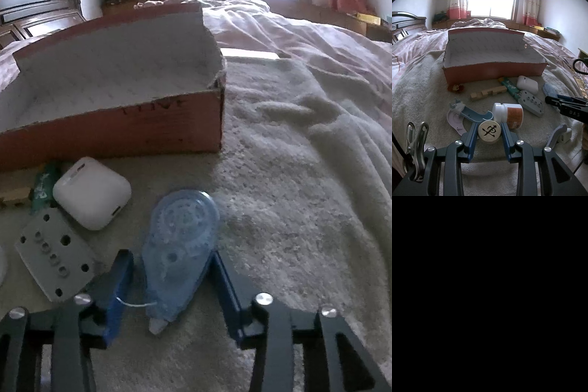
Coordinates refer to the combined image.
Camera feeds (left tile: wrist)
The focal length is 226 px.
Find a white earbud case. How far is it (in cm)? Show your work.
Position in the image: (92, 193)
Opposite edges: (70, 216), (112, 169)
Span in the image = √((112 - 70)² + (216 - 169)²) = 63 px
True span ≈ 4.2 cm
Depth = focal length × true span / span in the image = 226 × 4.2 / 63 = 15.1 cm
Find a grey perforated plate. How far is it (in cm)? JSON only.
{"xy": [55, 260], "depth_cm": 12.3}
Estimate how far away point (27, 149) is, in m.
0.168
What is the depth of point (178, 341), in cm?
9.9
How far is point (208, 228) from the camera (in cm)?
11.9
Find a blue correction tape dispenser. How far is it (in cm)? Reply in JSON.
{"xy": [178, 245], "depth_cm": 11.3}
